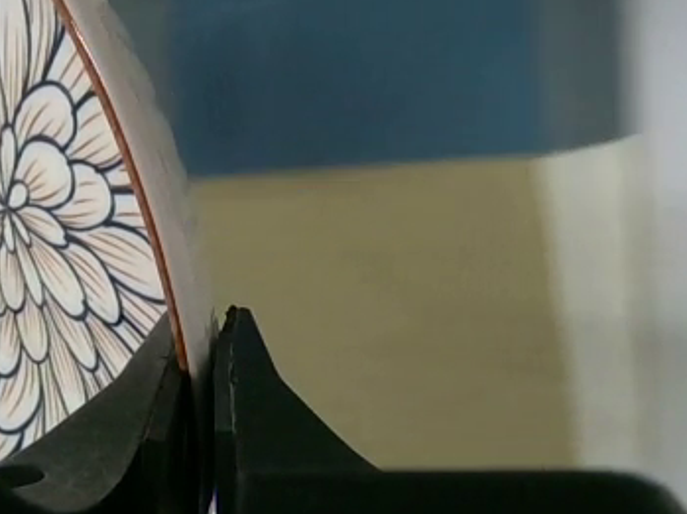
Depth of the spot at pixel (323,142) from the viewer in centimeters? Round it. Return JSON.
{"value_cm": 32}

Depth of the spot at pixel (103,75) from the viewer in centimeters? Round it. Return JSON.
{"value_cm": 11}

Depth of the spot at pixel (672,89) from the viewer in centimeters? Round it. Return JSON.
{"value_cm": 24}

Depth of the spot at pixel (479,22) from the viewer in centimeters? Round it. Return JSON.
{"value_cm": 27}

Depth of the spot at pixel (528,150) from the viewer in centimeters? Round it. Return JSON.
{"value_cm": 27}

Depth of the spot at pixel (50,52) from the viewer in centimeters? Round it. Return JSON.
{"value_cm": 16}

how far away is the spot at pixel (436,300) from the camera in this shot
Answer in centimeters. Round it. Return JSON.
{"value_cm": 30}

